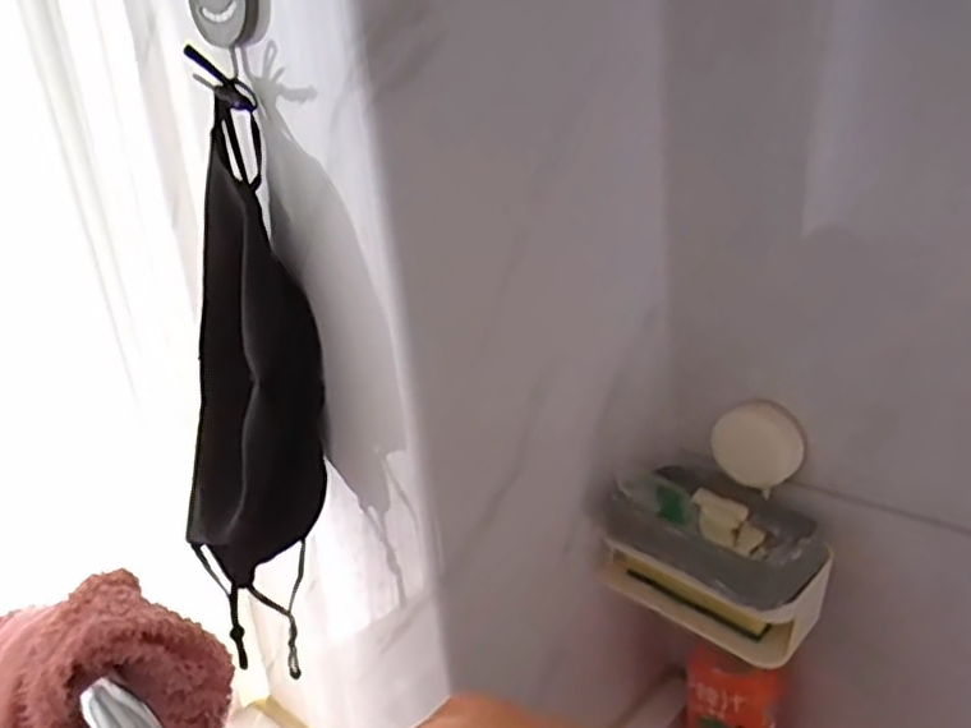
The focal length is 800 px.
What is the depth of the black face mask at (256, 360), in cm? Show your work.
Opposite edges: (240, 79), (244, 670)
True size: about 33.5 cm
Size in pixels = sqrt((244 - 240)^2 + (670 - 79)^2) = 591 px
Depth = focal length * true size / size in pixels = 800 * 33.5 / 591 = 45.3 cm
